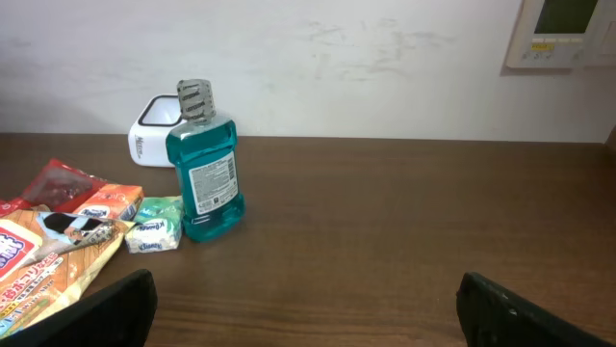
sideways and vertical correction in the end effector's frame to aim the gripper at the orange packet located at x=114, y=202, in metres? To center the orange packet located at x=114, y=202 on the tool axis, the gripper moves 0.235m to the left and 0.120m down.
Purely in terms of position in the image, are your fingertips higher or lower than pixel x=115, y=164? The fingertips are lower in the image.
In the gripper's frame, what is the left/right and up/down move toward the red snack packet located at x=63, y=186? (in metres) It's 0.315m to the left and 0.112m down in the gripper's frame.
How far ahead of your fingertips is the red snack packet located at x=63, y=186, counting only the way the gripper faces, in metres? The red snack packet located at x=63, y=186: 0.282m.
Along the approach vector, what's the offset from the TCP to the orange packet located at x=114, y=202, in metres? It's 0.255m.
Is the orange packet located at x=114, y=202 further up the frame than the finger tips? Yes.
